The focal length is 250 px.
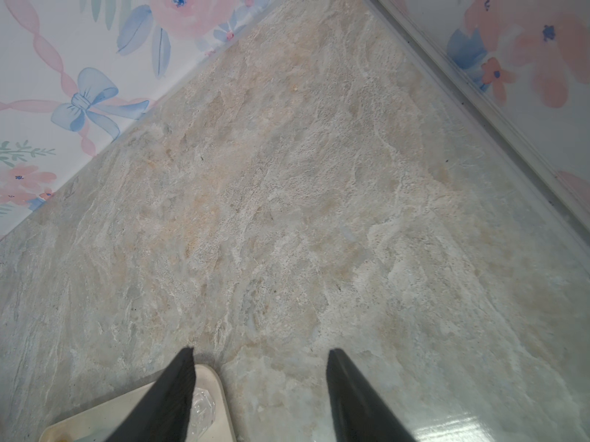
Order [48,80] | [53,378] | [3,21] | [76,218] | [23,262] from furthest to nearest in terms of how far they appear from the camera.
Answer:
1. [23,262]
2. [76,218]
3. [53,378]
4. [48,80]
5. [3,21]

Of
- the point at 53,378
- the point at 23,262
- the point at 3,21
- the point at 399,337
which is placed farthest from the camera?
the point at 23,262

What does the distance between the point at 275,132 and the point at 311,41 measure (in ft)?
0.469

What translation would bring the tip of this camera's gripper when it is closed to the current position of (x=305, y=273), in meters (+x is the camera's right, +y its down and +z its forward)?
(0.023, 0.011, 0.220)

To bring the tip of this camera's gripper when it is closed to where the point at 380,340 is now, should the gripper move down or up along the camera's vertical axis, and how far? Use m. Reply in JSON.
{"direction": "down", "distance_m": 0.068}

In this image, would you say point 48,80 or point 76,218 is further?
point 76,218

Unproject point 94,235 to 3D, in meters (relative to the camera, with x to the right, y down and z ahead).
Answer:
(-0.400, 0.026, 0.449)

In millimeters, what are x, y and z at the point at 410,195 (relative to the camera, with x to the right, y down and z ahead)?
(128, -27, 298)

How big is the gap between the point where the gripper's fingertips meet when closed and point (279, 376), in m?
0.239

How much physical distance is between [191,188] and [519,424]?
0.451m

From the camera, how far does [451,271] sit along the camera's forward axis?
273 millimetres

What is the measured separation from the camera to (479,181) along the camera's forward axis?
28.2 cm

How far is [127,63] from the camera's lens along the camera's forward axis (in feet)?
1.331

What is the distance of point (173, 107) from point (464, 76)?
46.5cm

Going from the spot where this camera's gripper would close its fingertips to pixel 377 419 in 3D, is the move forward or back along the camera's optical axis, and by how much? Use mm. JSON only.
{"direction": "back", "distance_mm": 30}

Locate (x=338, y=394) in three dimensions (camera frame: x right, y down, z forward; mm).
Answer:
(14, 54, 85)

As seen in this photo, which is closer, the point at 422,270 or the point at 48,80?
the point at 422,270

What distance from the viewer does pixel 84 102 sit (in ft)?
1.377

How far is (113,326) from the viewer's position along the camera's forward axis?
1.276 feet

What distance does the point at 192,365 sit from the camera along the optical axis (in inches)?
3.49

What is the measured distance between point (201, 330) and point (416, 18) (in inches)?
20.49

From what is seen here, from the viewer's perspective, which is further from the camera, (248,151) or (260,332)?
(248,151)

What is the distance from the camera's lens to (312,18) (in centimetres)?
39.0

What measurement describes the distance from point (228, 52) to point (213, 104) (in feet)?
0.313

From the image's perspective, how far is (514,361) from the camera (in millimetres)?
247

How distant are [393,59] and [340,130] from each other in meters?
0.106

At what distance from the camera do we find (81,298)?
0.425m
